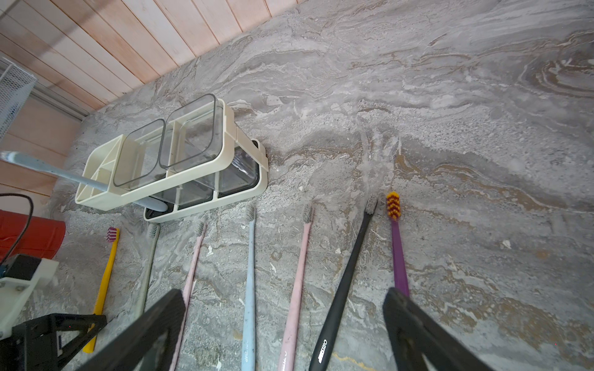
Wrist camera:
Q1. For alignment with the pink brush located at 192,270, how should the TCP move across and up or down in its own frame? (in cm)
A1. Aligning the claw with the pink brush located at 192,270 in the end effector's frame takes 13.3 cm to the left and 14.9 cm down.

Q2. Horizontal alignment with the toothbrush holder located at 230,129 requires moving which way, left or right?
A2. Left, as far as I can tell.

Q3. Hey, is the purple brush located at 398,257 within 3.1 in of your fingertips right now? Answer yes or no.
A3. no

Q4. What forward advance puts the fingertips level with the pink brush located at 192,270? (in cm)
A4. Around 15.0 cm to go.

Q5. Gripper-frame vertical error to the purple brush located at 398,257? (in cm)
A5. In the gripper frame, the vertical correction needed to align with the purple brush located at 398,257 is 6.6 cm down.

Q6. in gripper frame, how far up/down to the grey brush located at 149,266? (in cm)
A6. The up/down offset of the grey brush located at 149,266 from the tool axis, in the end effector's frame, is 17.6 cm down.

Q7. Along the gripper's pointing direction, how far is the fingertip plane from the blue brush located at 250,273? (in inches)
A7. Around 4.8 in forward.

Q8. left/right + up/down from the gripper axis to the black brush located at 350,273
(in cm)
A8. The sideways and vertical offset from the gripper's axis to the black brush located at 350,273 is 6.8 cm to the right and 8.8 cm down.

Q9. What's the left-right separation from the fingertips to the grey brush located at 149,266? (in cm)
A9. About 22.2 cm to the left, I think.

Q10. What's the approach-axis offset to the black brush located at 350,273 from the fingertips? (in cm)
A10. Approx. 9.3 cm.

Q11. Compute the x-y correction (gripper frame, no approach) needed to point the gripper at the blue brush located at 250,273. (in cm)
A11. The alignment correction needed for the blue brush located at 250,273 in the tool frame is 4.5 cm to the left and 12.2 cm down.

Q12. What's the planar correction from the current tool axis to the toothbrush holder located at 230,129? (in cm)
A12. It's 6.4 cm to the left and 3.4 cm up in the gripper's frame.

